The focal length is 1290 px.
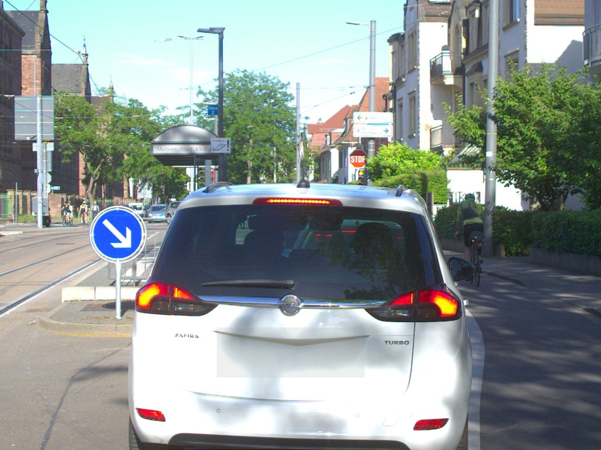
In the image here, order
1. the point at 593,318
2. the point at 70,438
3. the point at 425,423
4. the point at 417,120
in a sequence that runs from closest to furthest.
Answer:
the point at 425,423 → the point at 70,438 → the point at 593,318 → the point at 417,120

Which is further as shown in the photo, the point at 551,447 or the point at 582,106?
the point at 582,106

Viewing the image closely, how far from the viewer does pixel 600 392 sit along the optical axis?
434 inches

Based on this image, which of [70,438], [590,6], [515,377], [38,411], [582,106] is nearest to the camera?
[70,438]

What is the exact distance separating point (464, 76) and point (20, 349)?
172 feet

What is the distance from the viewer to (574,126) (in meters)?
30.0

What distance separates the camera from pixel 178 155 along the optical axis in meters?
32.7

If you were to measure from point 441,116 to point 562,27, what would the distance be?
1758 centimetres

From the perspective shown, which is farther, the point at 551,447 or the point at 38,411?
the point at 38,411

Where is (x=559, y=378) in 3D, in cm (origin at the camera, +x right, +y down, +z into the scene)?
(238, 140, 1187)

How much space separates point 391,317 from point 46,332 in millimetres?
9168

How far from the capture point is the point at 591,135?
29645 mm

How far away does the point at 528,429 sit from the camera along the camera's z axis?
358 inches

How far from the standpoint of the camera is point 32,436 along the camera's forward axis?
8.38 m

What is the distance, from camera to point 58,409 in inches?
372

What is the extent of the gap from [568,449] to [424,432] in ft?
7.84

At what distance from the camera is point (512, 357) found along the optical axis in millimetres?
13133

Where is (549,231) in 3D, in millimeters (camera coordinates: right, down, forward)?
(5850, 157, 30347)

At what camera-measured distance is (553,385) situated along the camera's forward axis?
448 inches

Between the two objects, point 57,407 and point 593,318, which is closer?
point 57,407

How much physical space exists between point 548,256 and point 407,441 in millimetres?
24993

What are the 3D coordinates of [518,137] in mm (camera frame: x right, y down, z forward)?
(5897, -2368, 34963)

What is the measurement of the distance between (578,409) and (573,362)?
3.07m
